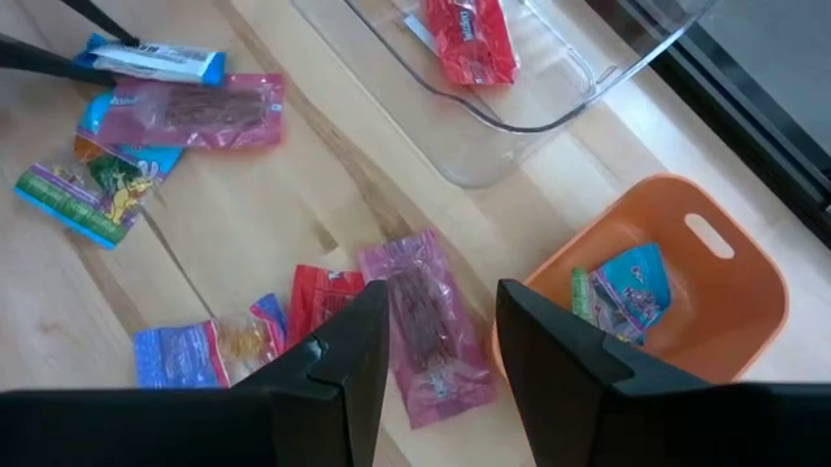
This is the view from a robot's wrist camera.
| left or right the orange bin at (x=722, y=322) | right |
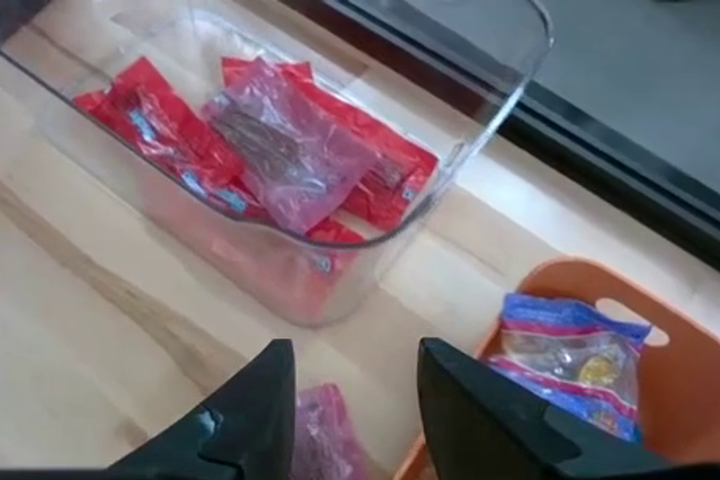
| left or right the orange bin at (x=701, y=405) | right |
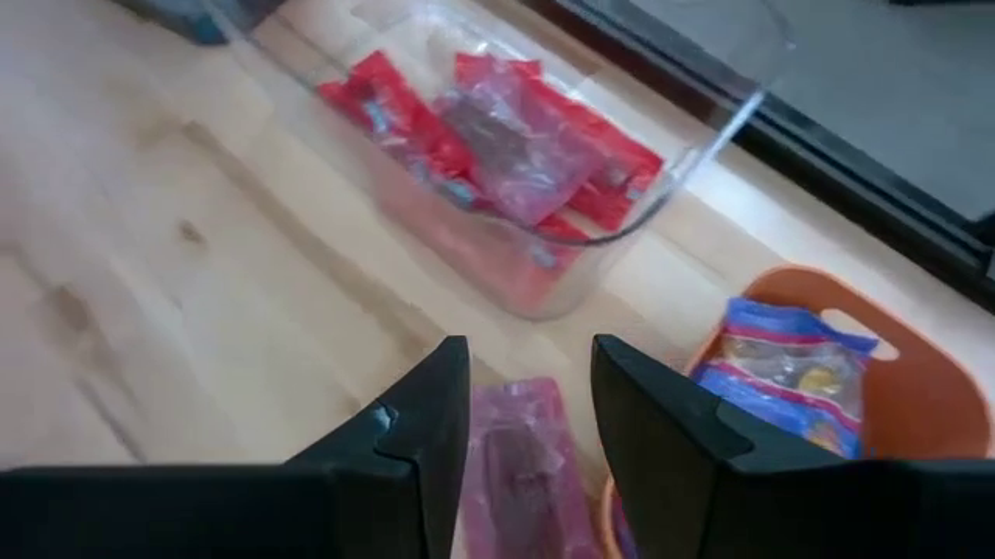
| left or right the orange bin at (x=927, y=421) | right |
